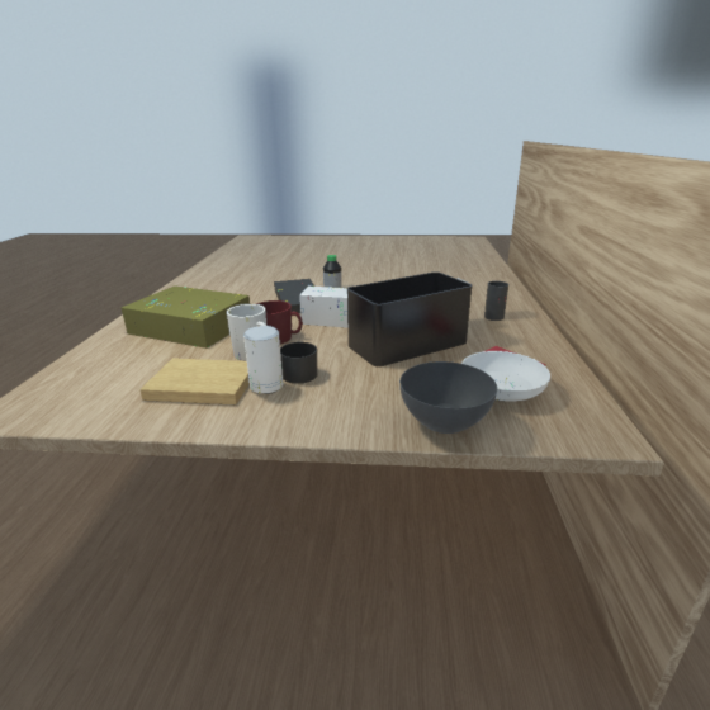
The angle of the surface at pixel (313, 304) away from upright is 0°.
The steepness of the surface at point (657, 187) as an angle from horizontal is 90°.
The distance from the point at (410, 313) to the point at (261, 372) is 33.9 centimetres.
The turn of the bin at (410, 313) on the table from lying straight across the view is 29°.
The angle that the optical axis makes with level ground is 26°.
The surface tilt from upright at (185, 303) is 90°.
